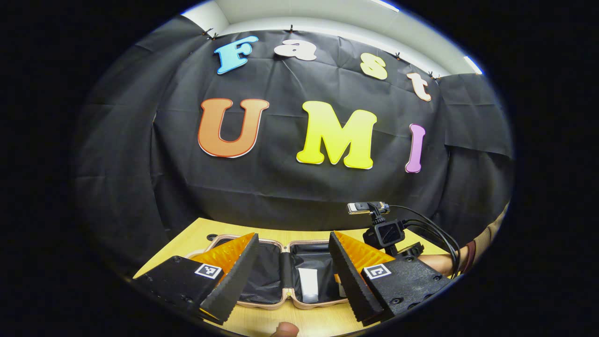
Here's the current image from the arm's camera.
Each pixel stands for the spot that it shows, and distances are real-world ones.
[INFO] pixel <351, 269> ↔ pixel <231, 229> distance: 55.9cm
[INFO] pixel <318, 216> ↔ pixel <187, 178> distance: 59.3cm
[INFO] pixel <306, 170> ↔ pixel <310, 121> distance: 21.5cm
